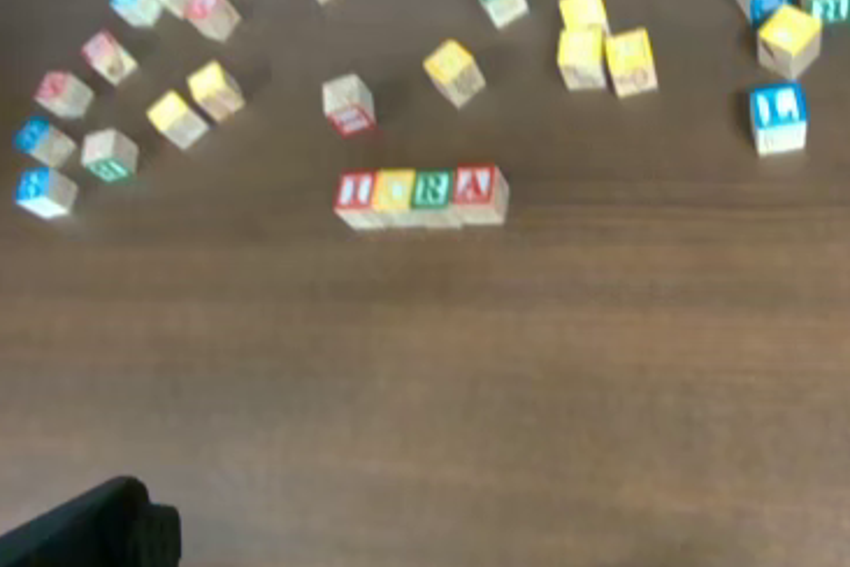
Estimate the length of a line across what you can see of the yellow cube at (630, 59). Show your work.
True size ≈ 4.0 cm
Edges: (624, 34), (638, 91)
Size in the image = √((638 - 624)² + (91 - 34)²) = 59 px
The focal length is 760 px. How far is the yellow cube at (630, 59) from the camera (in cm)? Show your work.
Distance from the camera = focal length × true size / size in the image = 760 × 4.0 / 59 = 51.5 cm
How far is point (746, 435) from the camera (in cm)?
42.9
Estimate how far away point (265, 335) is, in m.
0.55
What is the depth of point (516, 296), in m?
0.51
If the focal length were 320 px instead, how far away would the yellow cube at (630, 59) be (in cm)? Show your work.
Distance from the camera = focal length × true size / size in the image = 320 × 4.0 / 59 = 21.7 cm
